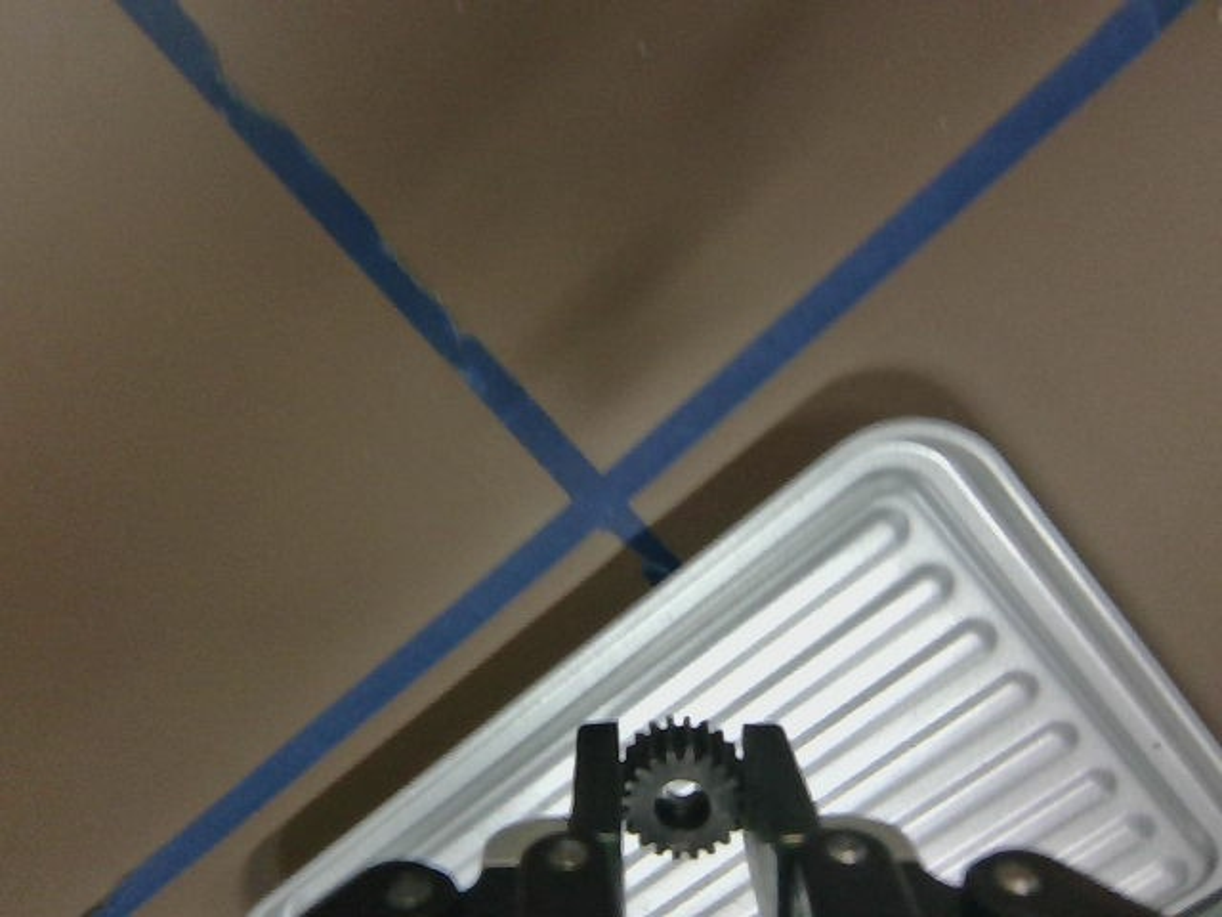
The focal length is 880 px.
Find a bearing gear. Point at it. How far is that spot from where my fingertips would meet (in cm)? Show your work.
Where the fingertips would meet: pixel (682, 784), depth ≈ 16.0 cm
Bearing gear: pixel (680, 768), depth ≈ 15.0 cm
Forward = object depth - fingertip depth = 15.0 - 16.0 = -1.0 cm
Right of the fingertips ≈ -0.1 cm
Down from the fingertips ≈ -0.6 cm
Total distance = √(forward² + right² + down²) = √((-1.0)² + (-0.1)² + (-0.6)²) = 1.2 cm
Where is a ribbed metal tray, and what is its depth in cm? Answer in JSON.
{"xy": [898, 612], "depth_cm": 22.8}
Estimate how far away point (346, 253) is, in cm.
20.8
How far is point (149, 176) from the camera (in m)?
0.204
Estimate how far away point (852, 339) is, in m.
0.211
